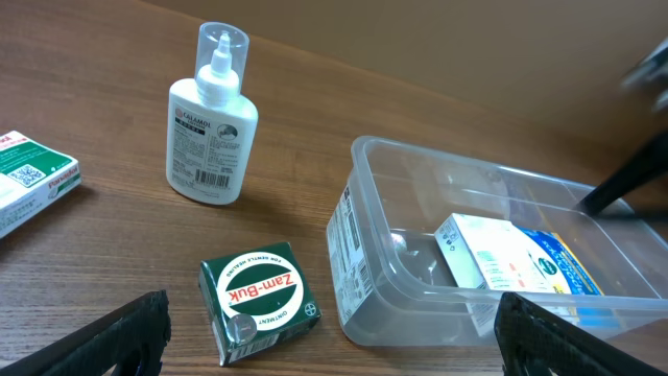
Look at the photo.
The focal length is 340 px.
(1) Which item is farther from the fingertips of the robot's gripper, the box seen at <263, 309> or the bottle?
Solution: bottle
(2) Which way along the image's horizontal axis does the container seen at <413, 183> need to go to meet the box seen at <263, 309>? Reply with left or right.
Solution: left
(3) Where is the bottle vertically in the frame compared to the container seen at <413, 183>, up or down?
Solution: up
